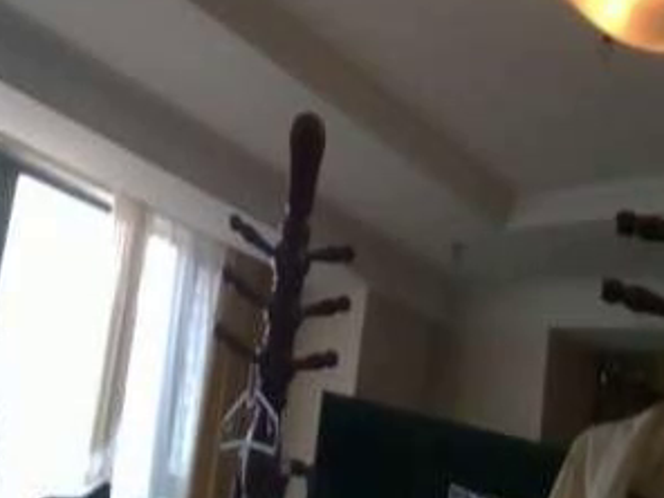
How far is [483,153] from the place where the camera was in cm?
412.1

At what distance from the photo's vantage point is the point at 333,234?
15.422 ft

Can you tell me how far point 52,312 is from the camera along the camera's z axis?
476.2 cm

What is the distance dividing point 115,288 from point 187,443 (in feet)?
3.368

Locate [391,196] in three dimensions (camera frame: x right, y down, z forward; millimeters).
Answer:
(336, -233, 4390)

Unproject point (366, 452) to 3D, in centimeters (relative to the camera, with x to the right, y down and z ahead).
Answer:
(20.5, 95.7, 462.4)

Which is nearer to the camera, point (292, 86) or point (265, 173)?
point (292, 86)

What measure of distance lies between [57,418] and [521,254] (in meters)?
3.156

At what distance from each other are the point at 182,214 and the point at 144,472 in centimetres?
144.7

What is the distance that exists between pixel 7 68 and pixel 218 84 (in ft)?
3.312

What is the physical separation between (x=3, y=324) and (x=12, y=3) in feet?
6.191

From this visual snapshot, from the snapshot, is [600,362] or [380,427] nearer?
[380,427]

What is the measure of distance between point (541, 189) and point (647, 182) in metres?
0.569

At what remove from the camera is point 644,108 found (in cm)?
348.4

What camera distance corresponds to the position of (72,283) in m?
4.894

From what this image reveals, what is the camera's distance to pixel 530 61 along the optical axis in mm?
3305

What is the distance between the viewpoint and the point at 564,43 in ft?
10.358

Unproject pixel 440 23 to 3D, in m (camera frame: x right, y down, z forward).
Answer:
(0.446, -0.710, 3.152)

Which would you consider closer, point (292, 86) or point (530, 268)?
point (292, 86)

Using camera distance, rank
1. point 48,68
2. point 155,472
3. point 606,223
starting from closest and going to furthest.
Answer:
point 48,68, point 606,223, point 155,472

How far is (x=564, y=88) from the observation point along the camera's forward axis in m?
3.458

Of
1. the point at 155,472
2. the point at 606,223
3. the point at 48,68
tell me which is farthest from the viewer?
the point at 155,472

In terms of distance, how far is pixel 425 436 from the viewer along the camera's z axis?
4.623m
